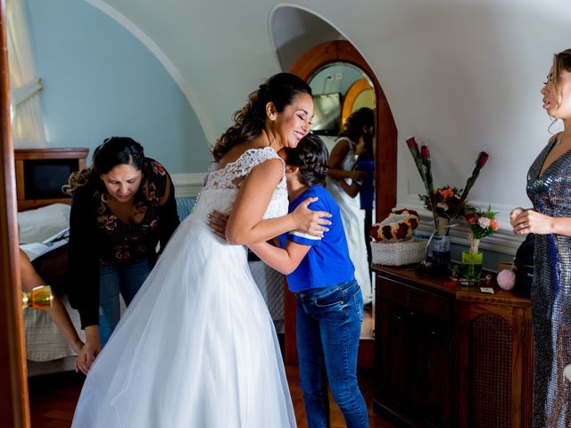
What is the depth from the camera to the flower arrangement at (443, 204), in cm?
263.9
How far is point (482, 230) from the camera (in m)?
2.447
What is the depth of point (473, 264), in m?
2.498
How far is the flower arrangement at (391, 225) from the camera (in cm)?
278.3
